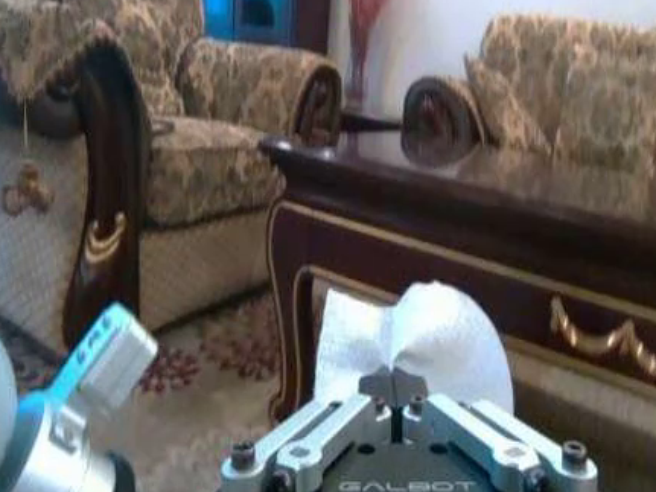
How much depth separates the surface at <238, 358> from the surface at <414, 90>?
By about 63 centimetres.
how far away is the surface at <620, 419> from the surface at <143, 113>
I'd say 139 centimetres.
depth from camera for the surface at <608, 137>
I'd say 202 centimetres.
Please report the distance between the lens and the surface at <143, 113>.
About 120 centimetres.
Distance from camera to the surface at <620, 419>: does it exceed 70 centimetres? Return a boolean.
true
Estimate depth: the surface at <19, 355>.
It's roughly 133 centimetres from the lens.
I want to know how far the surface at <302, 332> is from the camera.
Approximately 111 centimetres.
